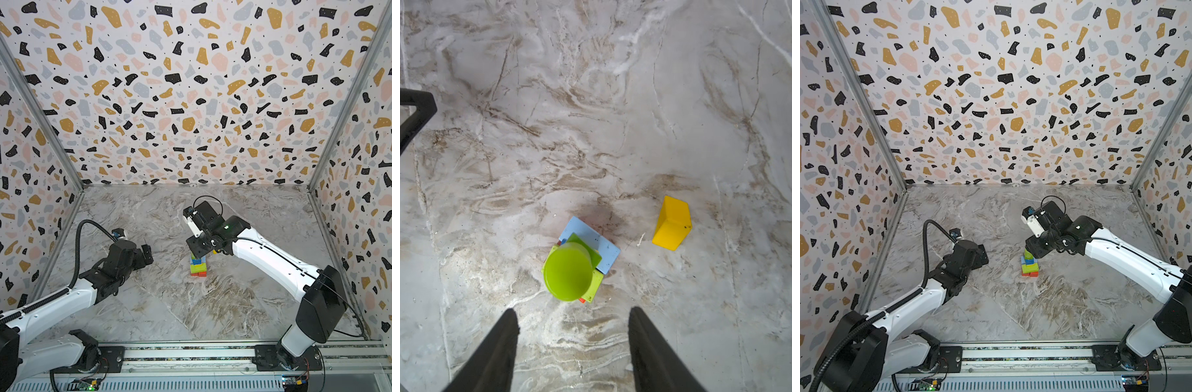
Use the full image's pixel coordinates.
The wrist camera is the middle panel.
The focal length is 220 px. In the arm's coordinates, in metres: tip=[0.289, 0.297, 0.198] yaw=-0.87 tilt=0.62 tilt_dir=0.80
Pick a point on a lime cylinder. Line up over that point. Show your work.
Lime cylinder: pixel (568, 271)
Where the gripper would land: (575, 297)
Offset right in the picture ≈ -0.005 m
Offset up in the picture ≈ 0.013 m
Picture right, in the arm's axes = (cos(yaw), sin(yaw)) = (cos(-0.87), sin(-0.87)) = (0.645, -0.764)
Picture up, in the arm's axes = (-sin(yaw), cos(yaw)) = (0.764, 0.645)
Move = offset right × picture right + offset up × picture up = -0.005 × (0.645, -0.764) + 0.013 × (0.764, 0.645) = (0.007, 0.012) m
Goal = tip + move = (0.289, 0.297) + (0.007, 0.012) = (0.296, 0.309) m
Length of the move = √(0.007² + 0.012²) = 0.014 m
Lined up already (within 0.02 m)? 0.014 < 0.02, so yes
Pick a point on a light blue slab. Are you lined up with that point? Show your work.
Light blue slab: pixel (599, 241)
Where the gripper would land: (575, 297)
Offset right in the picture ≈ 0.019 m
Offset up in the picture ≈ 0.024 m
Picture right, in the arm's axes = (cos(yaw), sin(yaw)) = (cos(-0.87), sin(-0.87)) = (0.645, -0.764)
Picture up, in the arm's axes = (-sin(yaw), cos(yaw)) = (0.764, 0.645)
Move = offset right × picture right + offset up × picture up = 0.019 × (0.645, -0.764) + 0.024 × (0.764, 0.645) = (0.031, 0.001) m
Goal = tip + move = (0.289, 0.297) + (0.031, 0.001) = (0.320, 0.298) m
Length of the move = √(0.031² + 0.001²) = 0.031 m
Lined up (within 0.02 m)? 0.031 ≥ 0.02, so no
